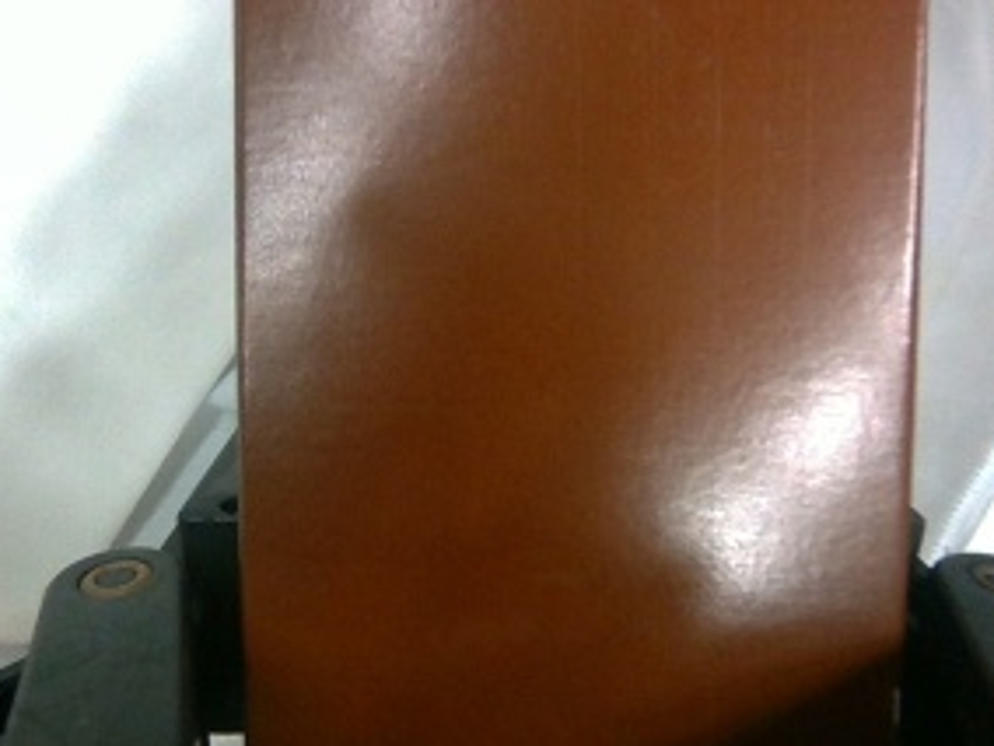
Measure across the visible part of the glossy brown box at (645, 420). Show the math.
Real size ≈ 6.0 cm
Edges: (243, 420), (911, 420)
Apparent size = 911 - 243 = 668 px
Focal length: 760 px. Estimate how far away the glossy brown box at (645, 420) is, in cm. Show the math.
Depth = focal length × real size / apparent size = 760 × 6.0 / 668 = 6.8 cm
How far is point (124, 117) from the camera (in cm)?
17.5
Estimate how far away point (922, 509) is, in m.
0.205
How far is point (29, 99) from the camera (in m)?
0.169
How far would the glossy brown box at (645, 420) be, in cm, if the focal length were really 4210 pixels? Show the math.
Depth = focal length × real size / apparent size = 4210 × 6.0 / 668 = 37.8 cm
